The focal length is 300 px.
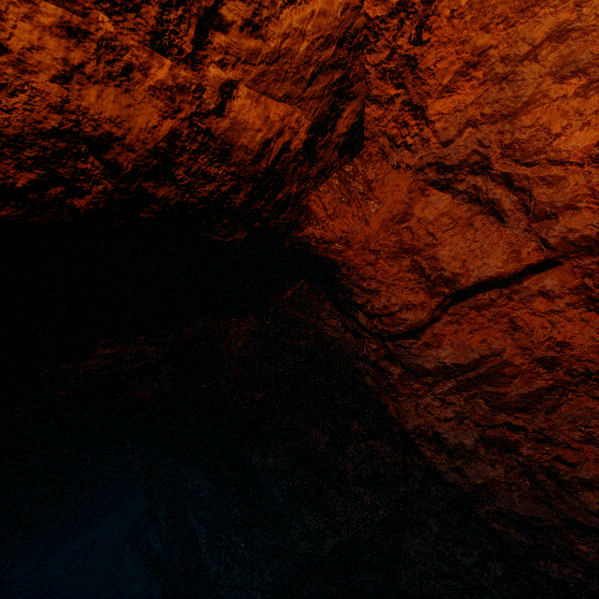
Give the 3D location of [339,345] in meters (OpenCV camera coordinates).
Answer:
(0.33, 0.39, 2.51)

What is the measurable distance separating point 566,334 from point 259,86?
1884 mm

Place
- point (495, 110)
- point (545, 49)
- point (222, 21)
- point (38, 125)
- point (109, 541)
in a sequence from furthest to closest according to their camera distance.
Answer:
point (109, 541)
point (495, 110)
point (545, 49)
point (222, 21)
point (38, 125)

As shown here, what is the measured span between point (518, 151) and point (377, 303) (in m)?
1.09

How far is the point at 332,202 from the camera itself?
6.30ft

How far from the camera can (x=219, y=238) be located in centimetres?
173

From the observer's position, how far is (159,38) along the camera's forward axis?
3.64 ft

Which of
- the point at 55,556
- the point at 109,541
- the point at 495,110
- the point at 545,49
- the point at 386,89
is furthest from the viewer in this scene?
the point at 109,541

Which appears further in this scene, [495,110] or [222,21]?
[495,110]

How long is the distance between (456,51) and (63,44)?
5.34 ft

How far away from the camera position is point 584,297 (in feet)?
4.60

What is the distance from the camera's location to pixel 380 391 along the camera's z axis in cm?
229

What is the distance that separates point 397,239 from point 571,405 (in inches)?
49.6

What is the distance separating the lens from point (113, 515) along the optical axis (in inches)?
239

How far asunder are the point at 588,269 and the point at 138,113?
207cm

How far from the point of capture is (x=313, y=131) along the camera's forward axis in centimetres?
165

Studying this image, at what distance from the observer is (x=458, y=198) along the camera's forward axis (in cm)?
178

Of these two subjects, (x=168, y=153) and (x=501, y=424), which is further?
(x=501, y=424)

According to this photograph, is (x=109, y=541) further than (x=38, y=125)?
Yes

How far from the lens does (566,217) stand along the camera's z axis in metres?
1.39

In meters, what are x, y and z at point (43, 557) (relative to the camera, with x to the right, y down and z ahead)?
(-4.45, 4.48, 5.20)

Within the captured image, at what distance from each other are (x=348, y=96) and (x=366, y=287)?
3.71 feet

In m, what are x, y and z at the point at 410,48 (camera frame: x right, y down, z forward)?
(0.54, -1.22, 1.46)
